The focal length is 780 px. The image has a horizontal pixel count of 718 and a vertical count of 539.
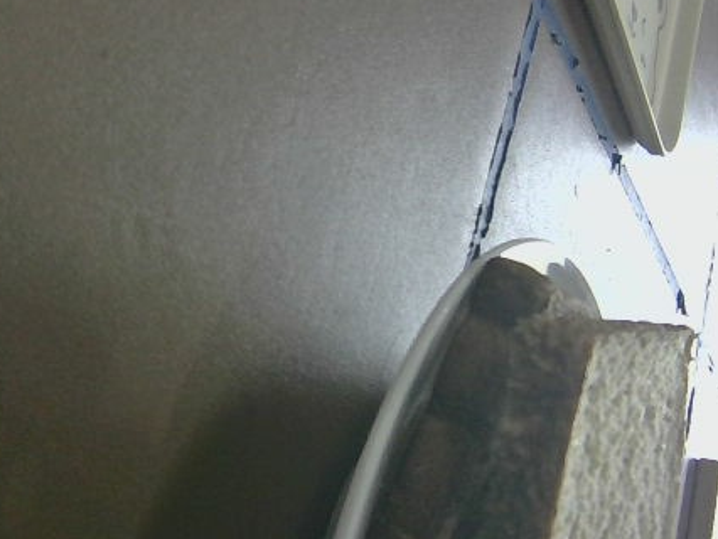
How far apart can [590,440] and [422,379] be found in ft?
0.12

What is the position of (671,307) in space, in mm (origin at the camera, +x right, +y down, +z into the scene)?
(194, 23, 506)

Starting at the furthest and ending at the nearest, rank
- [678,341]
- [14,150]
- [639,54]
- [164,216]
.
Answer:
[639,54]
[678,341]
[164,216]
[14,150]

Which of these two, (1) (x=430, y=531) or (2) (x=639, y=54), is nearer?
(1) (x=430, y=531)

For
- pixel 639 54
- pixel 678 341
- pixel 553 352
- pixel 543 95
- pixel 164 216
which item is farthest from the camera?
pixel 639 54

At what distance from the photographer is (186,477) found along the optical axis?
0.15 m

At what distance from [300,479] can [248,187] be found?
0.230 feet

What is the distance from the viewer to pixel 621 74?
0.35 meters

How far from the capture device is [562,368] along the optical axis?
6.28 inches

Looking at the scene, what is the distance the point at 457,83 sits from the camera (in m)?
0.24

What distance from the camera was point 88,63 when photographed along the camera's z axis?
4.89 inches

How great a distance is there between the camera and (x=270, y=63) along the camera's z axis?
0.534 ft

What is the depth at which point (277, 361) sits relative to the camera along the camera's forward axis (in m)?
0.17

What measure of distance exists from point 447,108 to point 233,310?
106 millimetres

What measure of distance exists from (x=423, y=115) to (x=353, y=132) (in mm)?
37

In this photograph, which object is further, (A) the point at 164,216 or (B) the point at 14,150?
(A) the point at 164,216

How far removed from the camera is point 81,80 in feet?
0.40

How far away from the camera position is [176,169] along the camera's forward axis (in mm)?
142

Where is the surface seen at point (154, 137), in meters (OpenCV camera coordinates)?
(-0.037, -0.024, 0.137)

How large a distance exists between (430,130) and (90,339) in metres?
0.13

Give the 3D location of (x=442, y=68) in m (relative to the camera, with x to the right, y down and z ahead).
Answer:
(0.024, -0.058, 0.228)

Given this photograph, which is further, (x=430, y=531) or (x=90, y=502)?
(x=430, y=531)

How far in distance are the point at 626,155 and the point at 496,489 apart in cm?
28.3
